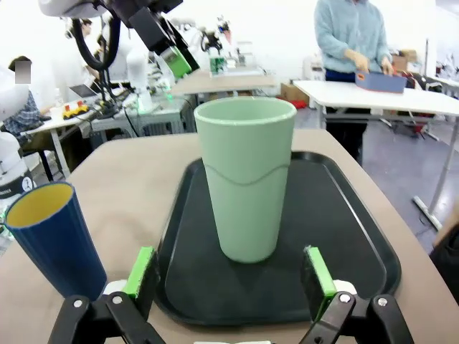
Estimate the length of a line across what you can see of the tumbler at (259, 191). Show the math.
Real span ≈ 17.0 cm
Opposite edges: (242, 97), (271, 254)
Apparent span = √((271 - 242)² + (254 - 97)²) = 160 px
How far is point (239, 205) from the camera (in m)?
0.228
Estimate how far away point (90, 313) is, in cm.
7.8
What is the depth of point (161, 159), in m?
0.533
